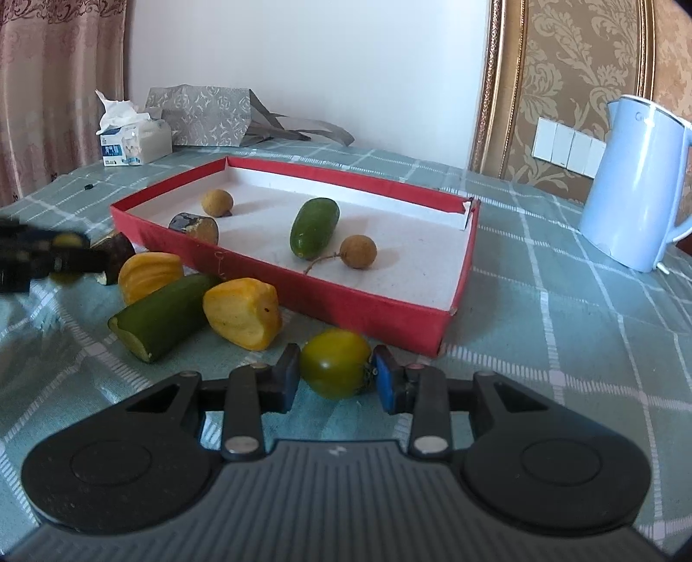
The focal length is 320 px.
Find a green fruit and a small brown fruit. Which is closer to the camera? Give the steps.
Green fruit: at (335, 367), depth ≈ 12.3 cm
Small brown fruit: at (217, 202), depth ≈ 29.6 cm
Compare the depths: 12.3 < 29.6
Closer: green fruit
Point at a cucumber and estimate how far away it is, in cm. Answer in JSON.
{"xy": [169, 314], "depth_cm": 15.8}
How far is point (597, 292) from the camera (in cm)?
24.6
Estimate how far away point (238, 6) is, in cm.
66.9
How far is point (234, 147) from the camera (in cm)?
56.3
